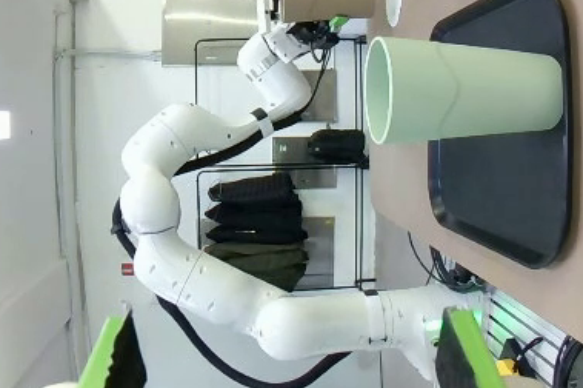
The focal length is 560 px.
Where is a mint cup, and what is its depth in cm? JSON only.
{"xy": [431, 90], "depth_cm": 39.9}
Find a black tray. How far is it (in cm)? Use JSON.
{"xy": [499, 188], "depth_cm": 55.2}
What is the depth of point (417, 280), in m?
3.27
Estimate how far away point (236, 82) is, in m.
4.51
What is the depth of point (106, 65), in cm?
448.7
